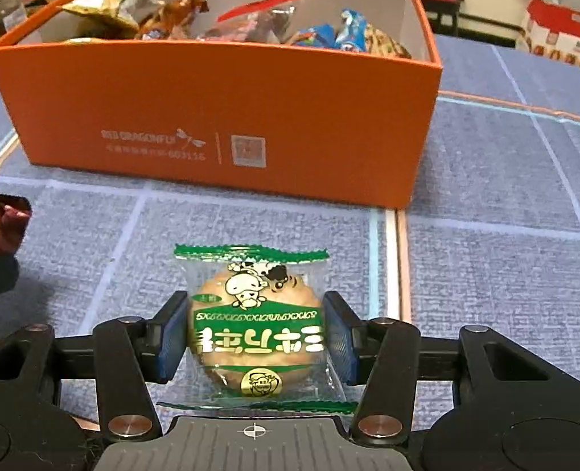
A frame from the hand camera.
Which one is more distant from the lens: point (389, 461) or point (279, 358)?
point (279, 358)
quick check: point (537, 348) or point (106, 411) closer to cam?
point (106, 411)
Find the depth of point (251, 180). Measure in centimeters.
26.2
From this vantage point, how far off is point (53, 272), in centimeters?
22.7
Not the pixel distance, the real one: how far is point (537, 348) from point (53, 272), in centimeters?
28.3
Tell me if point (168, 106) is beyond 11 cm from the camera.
yep
